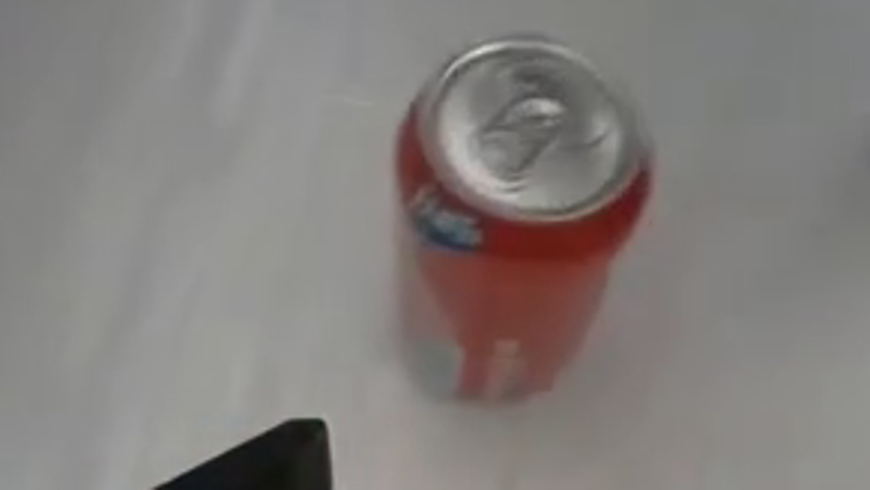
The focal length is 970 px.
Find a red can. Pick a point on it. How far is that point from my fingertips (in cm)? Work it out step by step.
Where the fingertips would meet: at (651, 460), depth ≈ 11.0 cm
Red can: at (524, 150), depth ≈ 22.6 cm
Ahead = object depth - fingertip depth = 22.6 - 11.0 = 11.6 cm
Right of the fingertips ≈ -1.9 cm
Down from the fingertips ≈ -5.2 cm
Total distance = sqrt(ahead^2 + right^2 + down^2) = sqrt(11.6^2 + (-1.9)^2 + (-5.2)^2) = 12.9 cm
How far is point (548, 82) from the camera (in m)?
0.23
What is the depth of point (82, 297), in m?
0.32
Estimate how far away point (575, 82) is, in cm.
23.7
